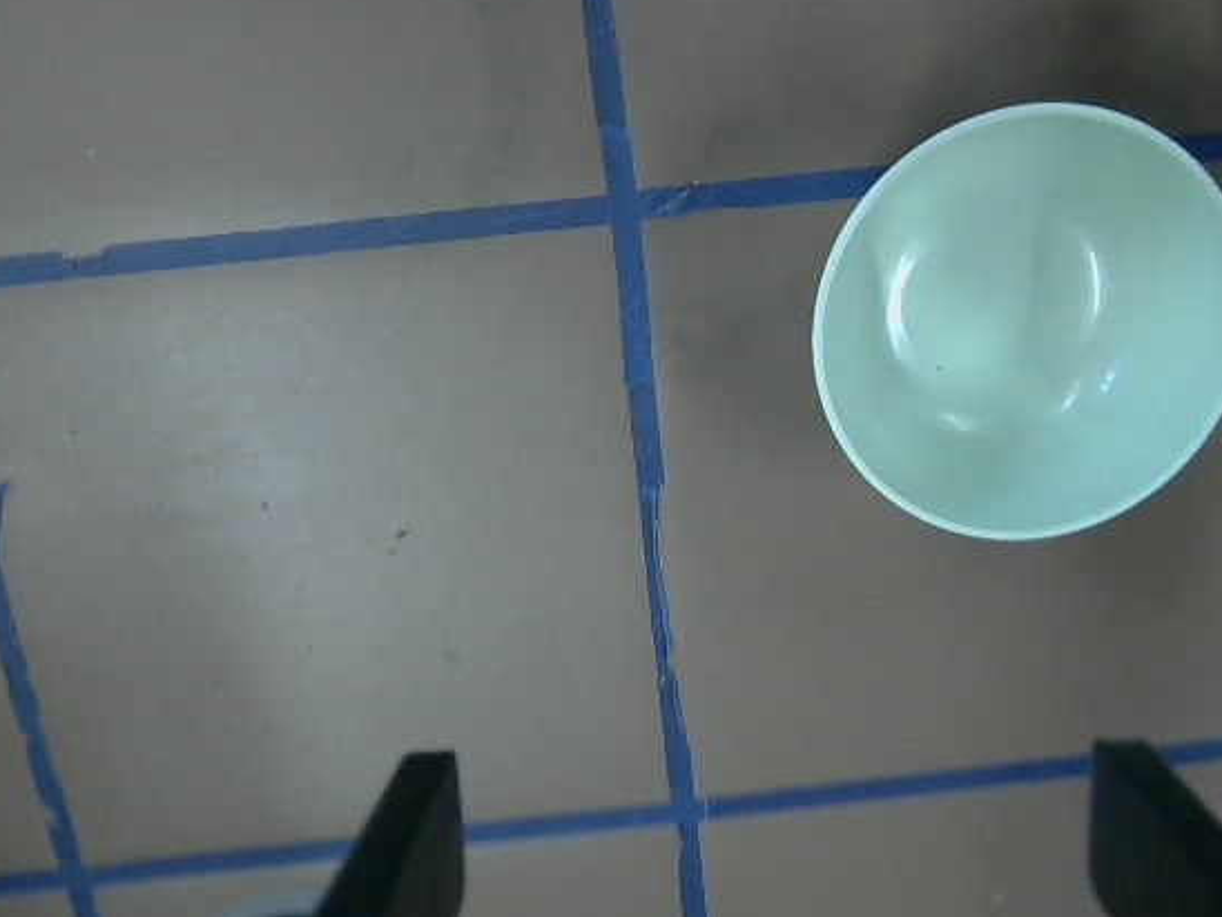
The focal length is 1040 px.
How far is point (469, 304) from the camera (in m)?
0.36
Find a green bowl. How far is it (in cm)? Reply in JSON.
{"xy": [1033, 320], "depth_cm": 36.8}
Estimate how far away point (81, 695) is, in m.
0.40
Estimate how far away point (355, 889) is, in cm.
11.1
